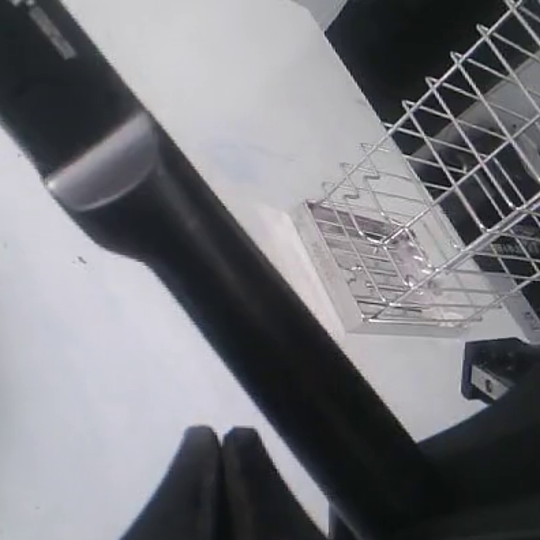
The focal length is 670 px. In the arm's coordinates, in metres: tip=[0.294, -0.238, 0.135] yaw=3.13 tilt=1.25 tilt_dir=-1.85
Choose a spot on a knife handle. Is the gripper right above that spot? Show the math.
Knife handle: pixel (242, 327)
Where the gripper would land: (221, 475)
Error right in the image ≈ -0.016 m (measured parallel to the ground, though from here the point appears right of the landing spot)
Error up in the image ≈ 0.009 m
Image right, in the arm's axes = (cos(yaw), sin(yaw)) = (cos(3.13), sin(3.13)) = (-1.000, 0.012)
Image up, in the arm's axes = (-sin(yaw), cos(yaw)) = (-0.012, -1.000)
Move = error right * image right + error up * image up = -0.016 * (-1.000, 0.012) + 0.009 * (-0.012, -1.000) = (0.016, -0.009) m
Target = tip + move = (0.294, -0.238) + (0.016, -0.009) = (0.310, -0.247) m
Length of the move = sqrt(0.016^2 + (-0.009)^2) = 0.018 m
Lined up (within 0.02 m)? 0.018 < 0.02, so yes
